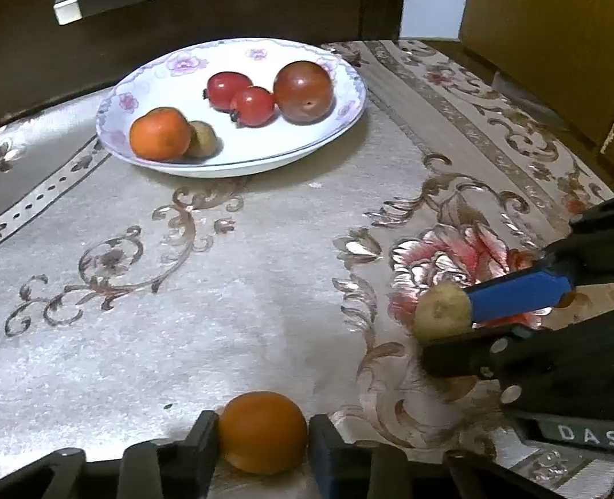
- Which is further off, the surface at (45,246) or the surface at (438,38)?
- The surface at (438,38).
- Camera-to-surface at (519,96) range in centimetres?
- 77.3 centimeters.
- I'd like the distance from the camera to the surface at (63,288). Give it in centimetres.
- 20.0 centimeters.
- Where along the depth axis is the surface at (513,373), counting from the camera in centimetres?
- 11.8 centimeters.
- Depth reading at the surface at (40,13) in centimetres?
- 25.4 centimeters.
